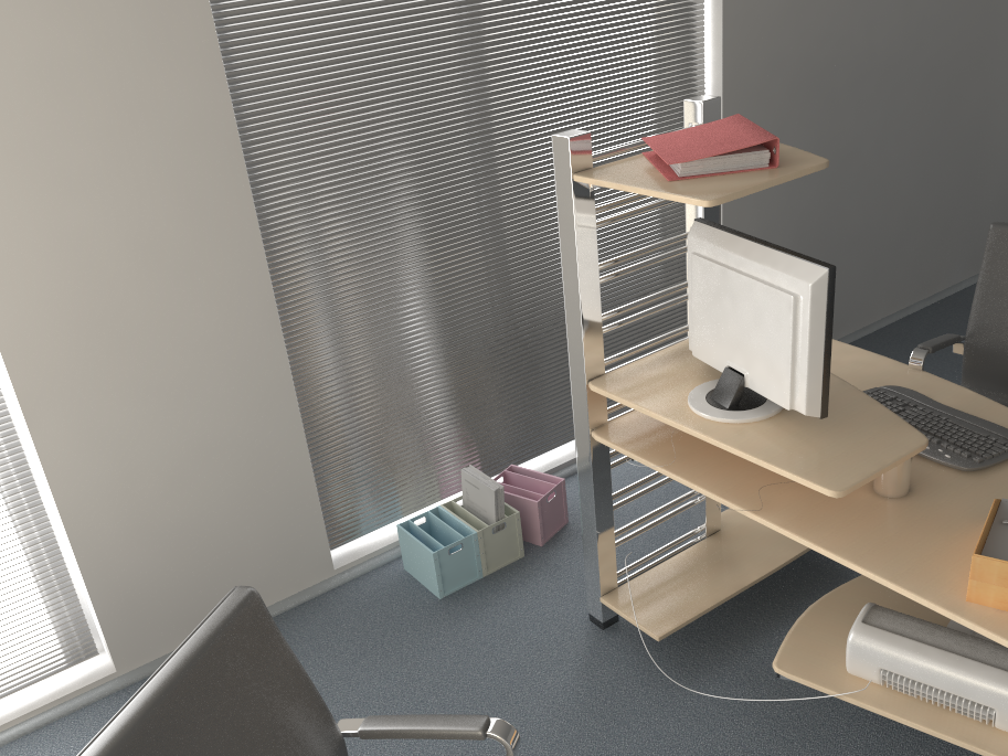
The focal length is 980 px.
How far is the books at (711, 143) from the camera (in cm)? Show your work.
Endpoints: (645, 156), (778, 138)
Actual size ≈ 33.2 cm
Size in the image = √((778 - 645)² + (156 - 138)²) = 134 px
Depth = focal length × actual size / size in the image = 980 × 33.2 / 134 = 242.8 cm
